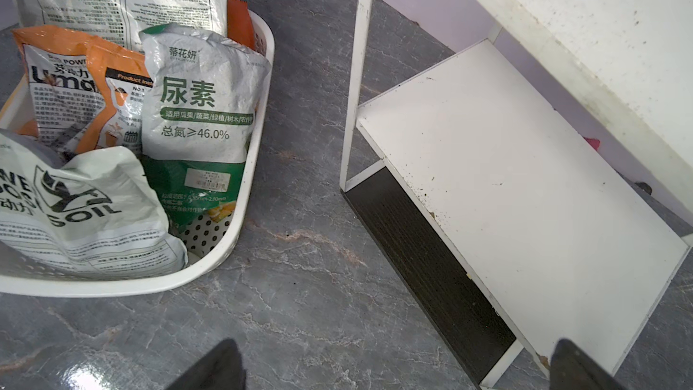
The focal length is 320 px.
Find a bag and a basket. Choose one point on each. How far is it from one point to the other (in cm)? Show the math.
Bag: pixel (208, 75), depth ≈ 30.0 cm
Basket: pixel (40, 282), depth ≈ 27.0 cm
Gap in the image plane ≈ 21.2 cm
Depth gap = 30.0 - 27.0 = 3.0 cm
Straight-line distance = √(gap in the image plane² + depth gap²) = √(21.2² + 3.0²) = 21.4 cm
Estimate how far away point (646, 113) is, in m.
0.114
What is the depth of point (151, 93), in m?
0.283
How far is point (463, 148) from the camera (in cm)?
30.5
